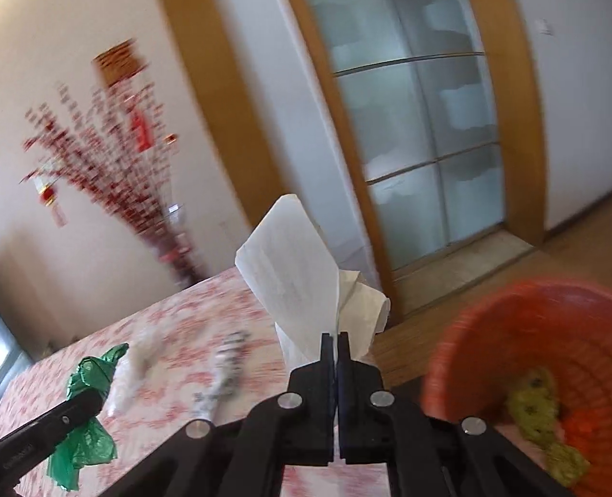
From pixel (x=542, y=128), how far is pixel (x=291, y=253)?
A) 1.543 m
B) 6.716 m
C) 3.219 m
=> A
How far apart are pixel (x=82, y=220) and pixel (x=268, y=416) in real space, point to point?
A) 1.134 m
B) 5.146 m
C) 2.416 m
=> A
Tell me by how much pixel (x=542, y=128) is farther from the camera than pixel (x=291, y=253).
A) 1.816 m
B) 0.864 m
=> B
What depth does the camera see pixel (x=82, y=220) at?
A) 0.846 m
B) 0.560 m
=> A
Which is at a greater distance from the camera, pixel (x=268, y=416) or pixel (x=462, y=395)?
A) pixel (x=462, y=395)
B) pixel (x=268, y=416)
=> A
What is the depth value of pixel (x=200, y=126)?
A) 0.812 m
B) 0.378 m
=> A
Pixel (x=449, y=141) is how far from the camera?
A) 2.796 m
B) 1.289 m
=> B
